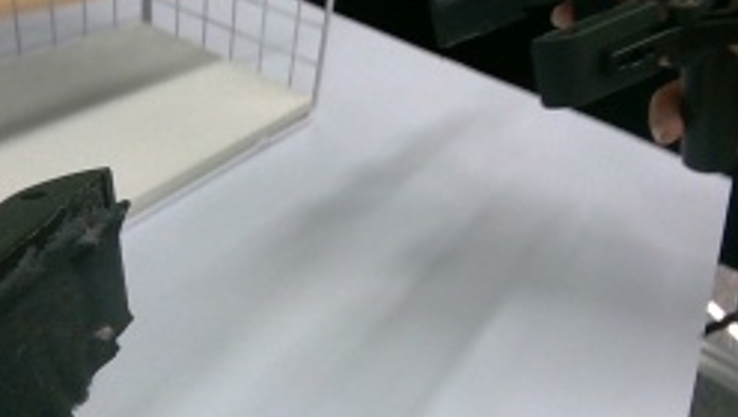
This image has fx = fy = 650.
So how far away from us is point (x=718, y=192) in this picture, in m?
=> 0.464 meters
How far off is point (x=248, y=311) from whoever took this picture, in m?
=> 0.288 meters
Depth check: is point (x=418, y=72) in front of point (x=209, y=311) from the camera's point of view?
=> no
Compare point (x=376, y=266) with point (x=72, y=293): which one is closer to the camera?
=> point (x=72, y=293)
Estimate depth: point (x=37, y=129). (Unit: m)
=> 0.339 meters
